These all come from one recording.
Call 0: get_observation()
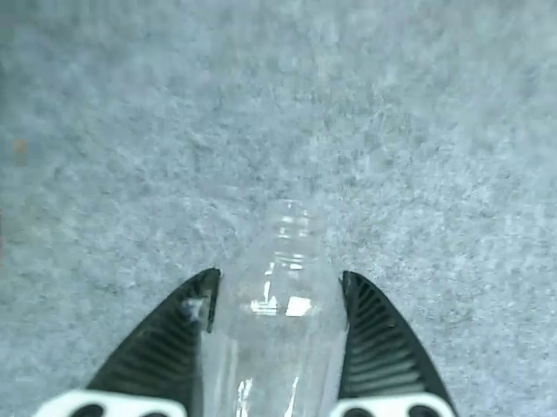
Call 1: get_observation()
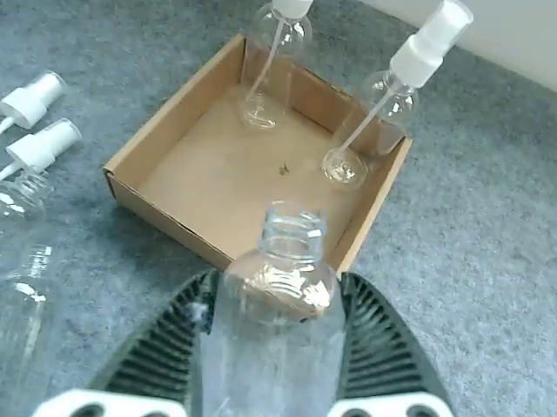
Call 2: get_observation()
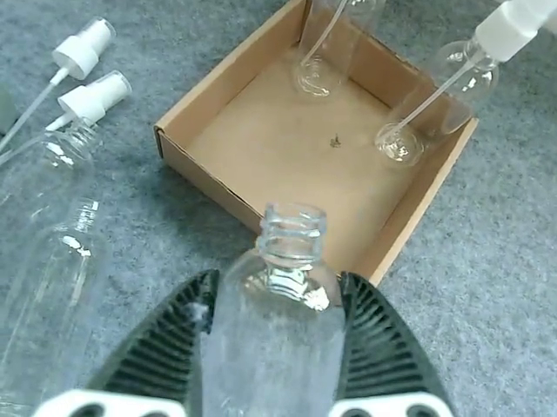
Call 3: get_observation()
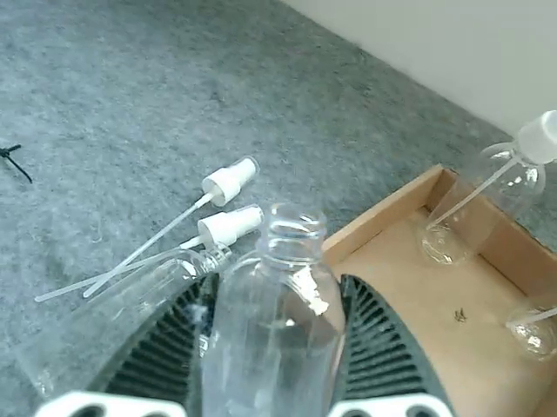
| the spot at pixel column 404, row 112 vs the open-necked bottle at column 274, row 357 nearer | the open-necked bottle at column 274, row 357 |
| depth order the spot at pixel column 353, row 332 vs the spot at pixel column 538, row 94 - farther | the spot at pixel column 538, row 94 |
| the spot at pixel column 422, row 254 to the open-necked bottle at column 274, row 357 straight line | 20.4 cm |
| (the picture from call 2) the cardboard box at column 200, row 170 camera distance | 22.3 cm |
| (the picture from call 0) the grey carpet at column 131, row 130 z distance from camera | 14.6 cm |
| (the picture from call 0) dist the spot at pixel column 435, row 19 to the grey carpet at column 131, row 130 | 11.6 cm |
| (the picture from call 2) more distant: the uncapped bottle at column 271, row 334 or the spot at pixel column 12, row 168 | the spot at pixel column 12, row 168 |
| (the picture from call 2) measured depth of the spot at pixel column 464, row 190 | 29.6 cm |
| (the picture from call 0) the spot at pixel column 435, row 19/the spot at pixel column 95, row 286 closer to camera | the spot at pixel column 435, row 19 |
